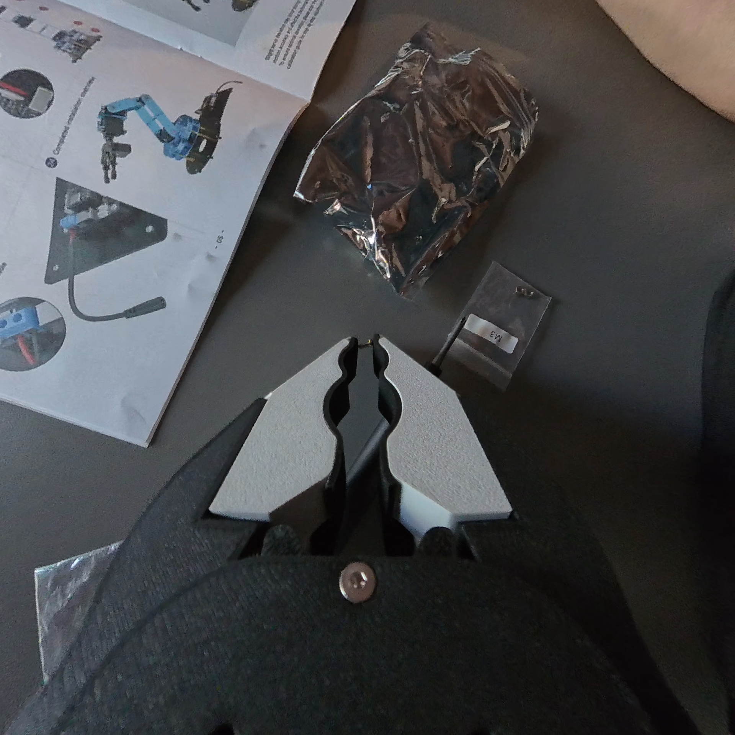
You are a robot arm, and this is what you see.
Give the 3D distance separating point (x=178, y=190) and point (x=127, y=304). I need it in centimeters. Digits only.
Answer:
6.3
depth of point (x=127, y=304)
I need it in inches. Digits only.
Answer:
5.8
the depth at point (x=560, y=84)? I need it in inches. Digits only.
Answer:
8.1
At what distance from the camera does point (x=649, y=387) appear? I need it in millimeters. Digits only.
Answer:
176
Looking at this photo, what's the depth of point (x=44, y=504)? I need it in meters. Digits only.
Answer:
0.132
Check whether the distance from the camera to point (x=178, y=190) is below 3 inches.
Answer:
no
